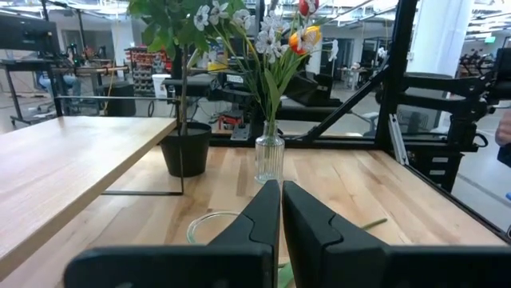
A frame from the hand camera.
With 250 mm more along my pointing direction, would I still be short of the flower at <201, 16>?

Yes.

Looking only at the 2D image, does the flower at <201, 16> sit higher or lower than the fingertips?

Higher.

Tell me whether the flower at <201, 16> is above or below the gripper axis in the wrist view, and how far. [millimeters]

111 up

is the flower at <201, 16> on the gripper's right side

No.

